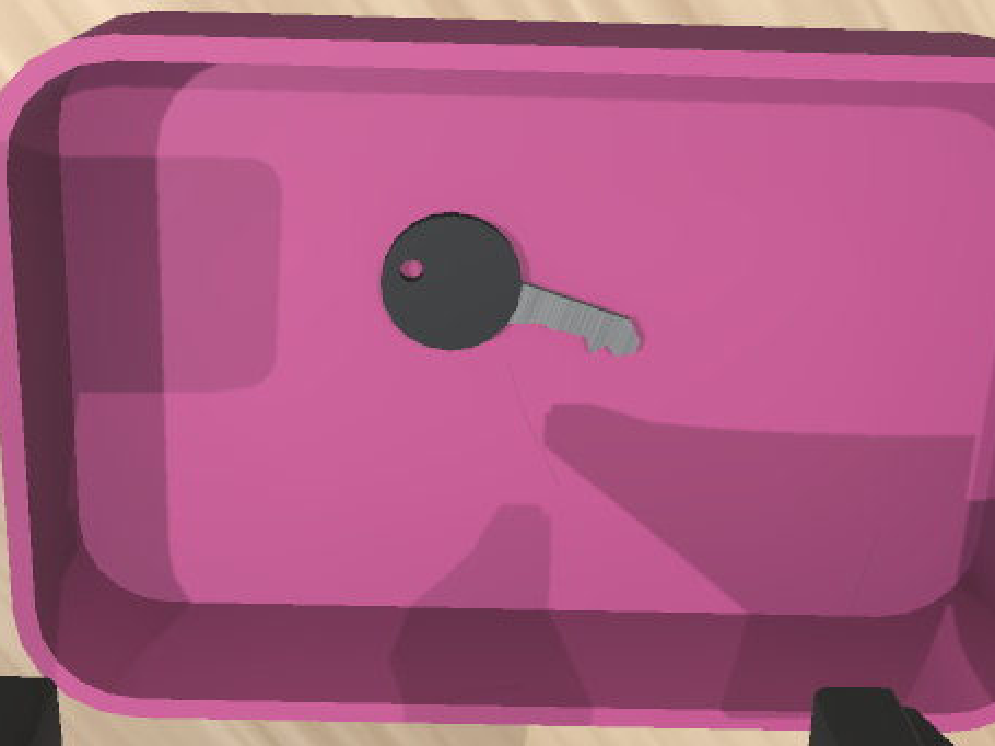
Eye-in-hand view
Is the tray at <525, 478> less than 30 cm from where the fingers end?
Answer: Yes
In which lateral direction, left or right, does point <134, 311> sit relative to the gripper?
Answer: left
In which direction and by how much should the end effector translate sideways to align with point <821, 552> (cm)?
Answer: 7.1 to the right
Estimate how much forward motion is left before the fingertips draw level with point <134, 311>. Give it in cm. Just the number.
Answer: 10.5
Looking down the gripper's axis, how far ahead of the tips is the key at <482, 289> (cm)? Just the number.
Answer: 10.3
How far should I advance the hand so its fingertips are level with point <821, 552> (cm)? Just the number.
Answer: 10.7
